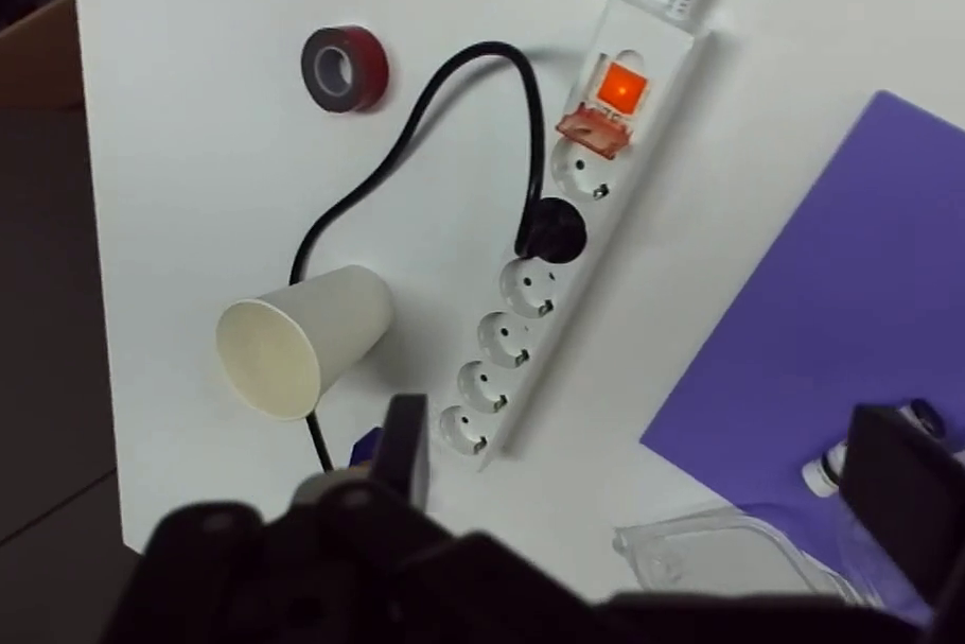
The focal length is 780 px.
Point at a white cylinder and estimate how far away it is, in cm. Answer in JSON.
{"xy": [300, 332], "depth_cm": 48.8}
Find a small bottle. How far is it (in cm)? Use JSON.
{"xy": [823, 470], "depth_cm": 45.6}
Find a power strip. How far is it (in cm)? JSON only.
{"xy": [648, 44], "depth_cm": 38.8}
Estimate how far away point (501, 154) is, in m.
0.494
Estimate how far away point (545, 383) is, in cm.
54.9
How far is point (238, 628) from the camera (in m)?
0.098
